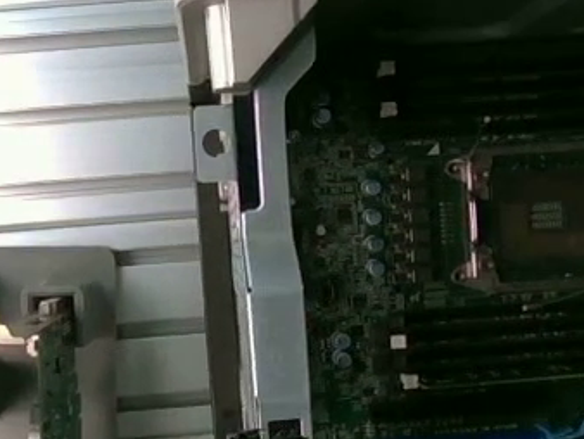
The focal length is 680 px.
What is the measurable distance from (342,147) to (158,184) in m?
0.10

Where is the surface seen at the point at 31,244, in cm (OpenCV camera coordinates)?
(-14.1, 1.4, 35.8)

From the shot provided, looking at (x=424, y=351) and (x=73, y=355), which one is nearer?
(x=73, y=355)

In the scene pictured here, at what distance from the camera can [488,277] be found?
36.1cm

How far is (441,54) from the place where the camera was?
1.184 feet

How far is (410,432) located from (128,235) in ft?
0.60

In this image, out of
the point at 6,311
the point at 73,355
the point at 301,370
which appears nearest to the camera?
the point at 301,370

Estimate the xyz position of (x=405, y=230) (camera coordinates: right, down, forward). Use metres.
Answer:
(0.058, 0.006, 0.359)

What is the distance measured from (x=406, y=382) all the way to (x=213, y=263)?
0.11m

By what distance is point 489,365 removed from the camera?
0.36 metres

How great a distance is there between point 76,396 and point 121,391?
1.37 inches

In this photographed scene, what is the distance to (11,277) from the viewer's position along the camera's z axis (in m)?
0.35

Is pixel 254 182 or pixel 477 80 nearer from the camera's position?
pixel 254 182

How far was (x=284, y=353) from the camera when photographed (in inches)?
7.95

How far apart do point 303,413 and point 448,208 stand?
0.617ft

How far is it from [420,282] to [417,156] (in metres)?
0.07

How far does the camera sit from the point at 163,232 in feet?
1.20

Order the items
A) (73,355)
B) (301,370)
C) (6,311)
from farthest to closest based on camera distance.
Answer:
(6,311) > (73,355) > (301,370)

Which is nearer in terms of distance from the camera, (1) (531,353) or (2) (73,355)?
(2) (73,355)

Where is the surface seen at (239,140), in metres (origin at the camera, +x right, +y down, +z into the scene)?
(-0.017, -0.025, 0.220)

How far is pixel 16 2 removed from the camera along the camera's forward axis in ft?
1.18

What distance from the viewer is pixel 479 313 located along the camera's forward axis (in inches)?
14.21

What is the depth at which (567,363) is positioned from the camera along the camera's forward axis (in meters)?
0.36
